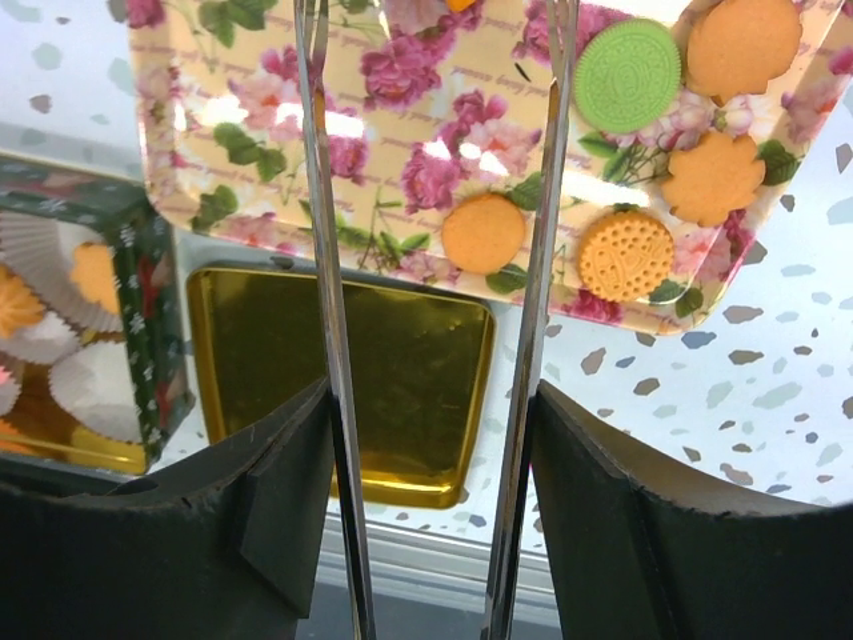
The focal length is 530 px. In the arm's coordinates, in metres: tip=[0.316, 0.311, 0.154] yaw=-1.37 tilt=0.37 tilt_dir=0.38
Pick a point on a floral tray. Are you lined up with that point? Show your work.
Floral tray: at (436, 92)
Spot straight below the gripper: (453, 235)
Gap right in the image ≈ -0.008 m
Gap up in the image ≈ 0.067 m
Image right, in the arm's axes = (cos(yaw), sin(yaw)) = (cos(-1.37), sin(-1.37)) = (0.199, -0.980)
Image up, in the arm's axes = (-sin(yaw), cos(yaw)) = (0.980, 0.199)
Move = gap right · image right + gap up · image up = -0.008 · (0.199, -0.980) + 0.067 · (0.980, 0.199) = (0.064, 0.021) m
New position = tip + move = (0.316, 0.311) + (0.064, 0.021) = (0.380, 0.332) m
Distance to move = √(0.064² + 0.021²) = 0.067 m
Lined up (within 0.02 m)? 0.067 ≥ 0.02, so no
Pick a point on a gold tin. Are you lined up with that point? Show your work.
Gold tin: at (419, 343)
Spot straight below the gripper: (453, 235)
Gap right in the image ≈ -0.020 m
Gap up in the image ≈ -0.072 m
Image right, in the arm's axes = (cos(yaw), sin(yaw)) = (cos(-1.37), sin(-1.37)) = (0.199, -0.980)
Image up, in the arm's axes = (-sin(yaw), cos(yaw)) = (0.980, 0.199)
Move = gap right · image right + gap up · image up = -0.020 · (0.199, -0.980) + (-0.072) · (0.980, 0.199) = (-0.075, 0.005) m
New position = tip + move = (0.316, 0.311) + (-0.075, 0.005) = (0.241, 0.316) m
Distance to move = √((-0.075)² + 0.005²) = 0.075 m
Lined up (within 0.02 m)? 0.075 ≥ 0.02, so no
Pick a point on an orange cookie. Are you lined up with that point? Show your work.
Orange cookie: at (715, 180)
Spot straight below the gripper: (453, 235)
Gap right in the image ≈ 0.119 m
Gap up in the image ≈ 0.032 m
Image right, in the arm's axes = (cos(yaw), sin(yaw)) = (cos(-1.37), sin(-1.37)) = (0.199, -0.980)
Image up, in the arm's axes = (-sin(yaw), cos(yaw)) = (0.980, 0.199)
Move = gap right · image right + gap up · image up = 0.119 · (0.199, -0.980) + 0.032 · (0.980, 0.199) = (0.055, -0.110) m
New position = tip + move = (0.316, 0.311) + (0.055, -0.110) = (0.371, 0.201) m
Distance to move = √(0.055² + (-0.110)²) = 0.123 m
Lined up (within 0.02 m)? 0.123 ≥ 0.02, so no
